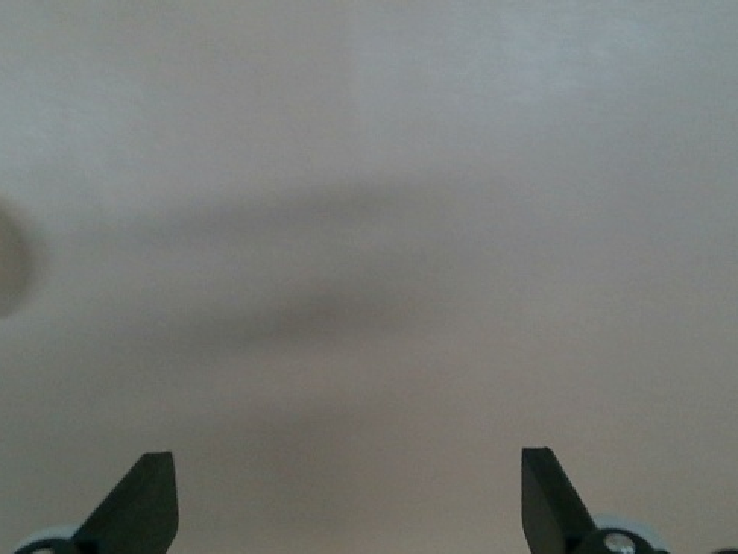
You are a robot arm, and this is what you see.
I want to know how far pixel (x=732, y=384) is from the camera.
0.503 meters

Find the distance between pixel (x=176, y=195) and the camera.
0.524 meters

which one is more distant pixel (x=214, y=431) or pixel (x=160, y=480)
Pixel (x=214, y=431)

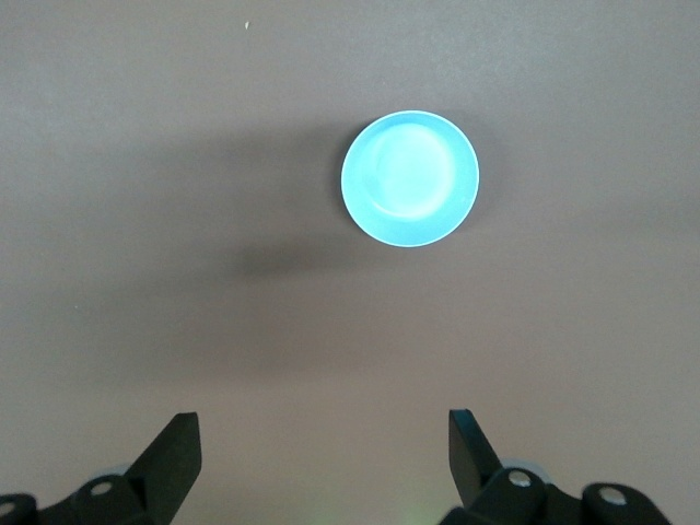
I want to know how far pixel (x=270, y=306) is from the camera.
0.471 meters

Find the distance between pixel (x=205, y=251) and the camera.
0.451 meters

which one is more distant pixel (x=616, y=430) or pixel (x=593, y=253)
Pixel (x=616, y=430)

